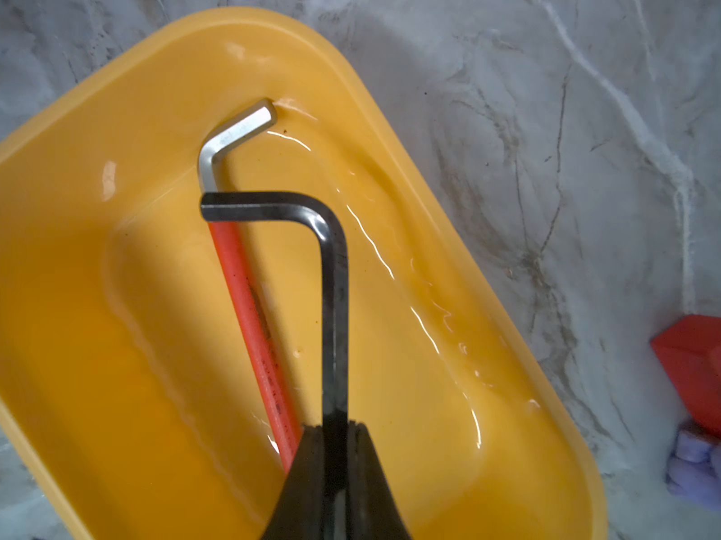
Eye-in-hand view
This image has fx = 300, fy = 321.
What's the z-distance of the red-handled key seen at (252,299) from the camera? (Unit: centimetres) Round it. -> 15 cm.
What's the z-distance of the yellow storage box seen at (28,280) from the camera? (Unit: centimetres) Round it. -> 11 cm.
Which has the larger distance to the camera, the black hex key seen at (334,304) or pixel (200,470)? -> Pixel (200,470).
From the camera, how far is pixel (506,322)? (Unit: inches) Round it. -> 4 in.
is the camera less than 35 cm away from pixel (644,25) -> Yep.
